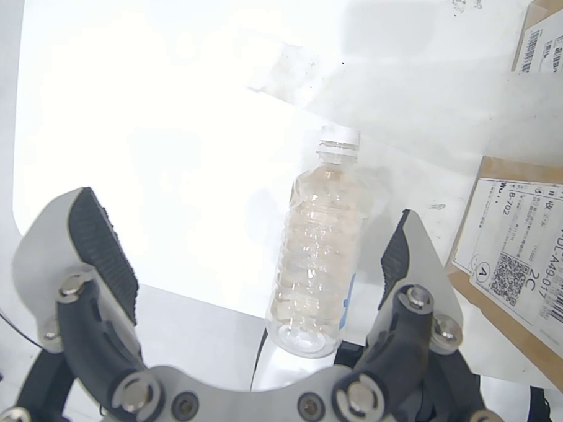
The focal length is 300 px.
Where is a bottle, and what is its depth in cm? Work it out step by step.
Position in the image: (328, 201)
Edges: (299, 355), (344, 127)
Apparent span = √((344 − 299)² + (355 − 127)²) = 232 px
True span ≈ 17.9 cm
Distance from the camera = focal length × true span / apparent span = 300 × 17.9 / 232 = 23.1 cm
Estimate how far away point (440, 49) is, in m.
0.231
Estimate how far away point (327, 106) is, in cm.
25.4
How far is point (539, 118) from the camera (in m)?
0.215
